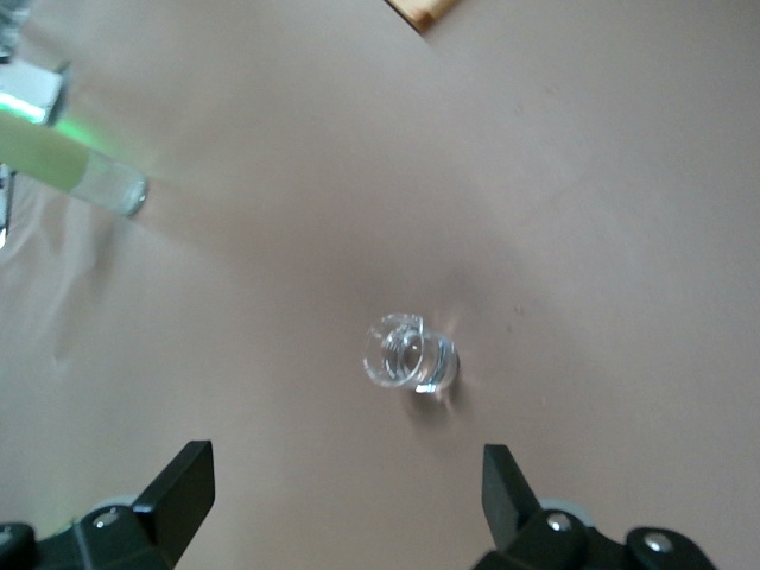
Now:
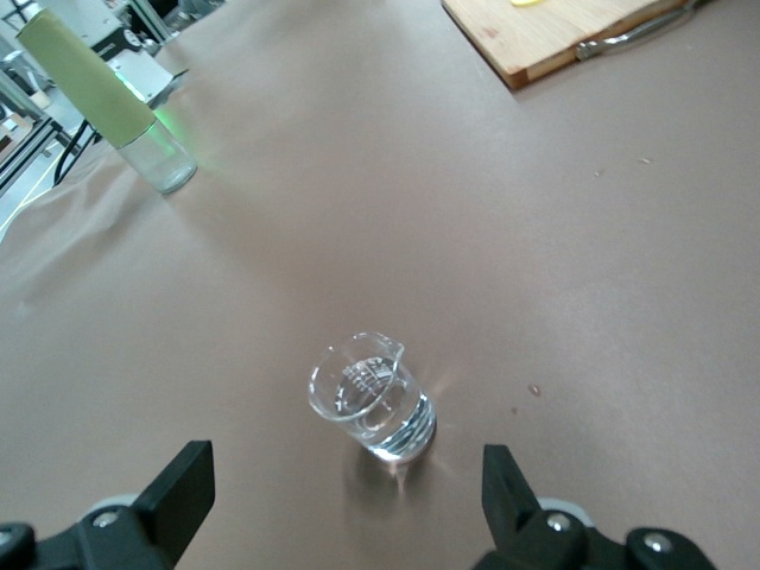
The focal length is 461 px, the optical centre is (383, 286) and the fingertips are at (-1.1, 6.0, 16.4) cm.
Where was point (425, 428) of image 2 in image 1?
[451, 359]
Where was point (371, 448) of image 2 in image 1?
[420, 387]
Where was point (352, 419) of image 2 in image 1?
[407, 381]
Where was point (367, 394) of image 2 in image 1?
[402, 353]
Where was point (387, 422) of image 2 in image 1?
[428, 368]
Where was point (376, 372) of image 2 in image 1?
[403, 336]
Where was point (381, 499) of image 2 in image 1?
[438, 417]
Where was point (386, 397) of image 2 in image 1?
[423, 353]
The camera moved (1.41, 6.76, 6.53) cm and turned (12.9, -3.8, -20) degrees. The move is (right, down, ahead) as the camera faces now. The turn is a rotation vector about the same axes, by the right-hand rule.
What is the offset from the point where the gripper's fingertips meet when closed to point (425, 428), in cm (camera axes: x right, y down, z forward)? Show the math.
In image 1: (451, 359)
Lens distortion: small
With the camera's turn undone = (451, 359) rotated by (-12.9, 3.8, 20) degrees = (437, 497)
Disparity in y = 497 - 428 = 69 px
Pixels from centre = 497 - 286 = 211 px
Depth = (focal length × move down - pixels from centre × move ahead) / disparity = (461 × 6.76 - 211 × 6.53) / 69 = (3116.36 - 1377.83) / 69 = 1738.53 / 69 = 25.2 cm
Right of the camera = (x - centre x) × depth / focal length = (425 - 383) × 25.2 / 461 = 2.3 cm
Down from the camera = (y - centre y) × depth / focal length = (428 - 286) × 25.2 / 461 = 7.8 cm
Offset = (right, down, depth) - fingertips = (2.3, 7.8, 25.2) - (-1.1, 6.0, 16.4) = (3.4, 1.8, 8.8) cm
Would the fingertips close on that exact spot? no
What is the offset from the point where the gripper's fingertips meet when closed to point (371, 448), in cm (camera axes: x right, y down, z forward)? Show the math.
In image 1: (420, 387)
Lens distortion: small
With the camera's turn undone = (420, 387) rotated by (-12.9, 3.8, 20) degrees = (396, 515)
Disparity in y = 515 - 448 = 67 px
Pixels from centre = 515 - 286 = 229 px
Depth = (focal length × move down - pixels from centre × move ahead) / disparity = (461 × 6.76 - 229 × 6.53) / 67 = (3116.36 - 1495.37) / 67 = 1620.99 / 67 = 24.2 cm
Right of the camera = (x - centre x) × depth / focal length = (371 - 383) × 24.2 / 461 = -0.6 cm
Down from the camera = (y - centre y) × depth / focal length = (448 - 286) × 24.2 / 461 = 8.5 cm
Offset = (right, down, depth) - fingertips = (-0.6, 8.5, 24.2) - (-1.1, 6.0, 16.4) = (0.5, 2.5, 7.8) cm
Would the fingertips close on that exact spot? no
